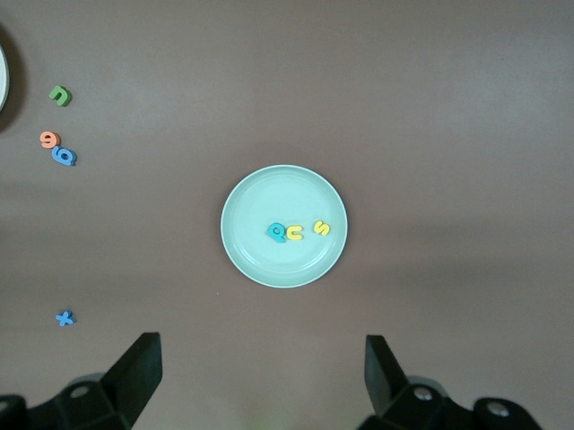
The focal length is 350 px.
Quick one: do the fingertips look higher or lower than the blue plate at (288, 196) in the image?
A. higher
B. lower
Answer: B
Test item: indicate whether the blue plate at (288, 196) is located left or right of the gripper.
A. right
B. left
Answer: A
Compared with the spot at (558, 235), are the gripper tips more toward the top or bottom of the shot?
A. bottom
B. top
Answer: A
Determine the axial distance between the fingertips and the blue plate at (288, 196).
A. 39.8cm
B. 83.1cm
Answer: A
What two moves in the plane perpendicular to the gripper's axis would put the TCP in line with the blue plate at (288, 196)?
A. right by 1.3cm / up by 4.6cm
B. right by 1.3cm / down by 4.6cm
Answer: A
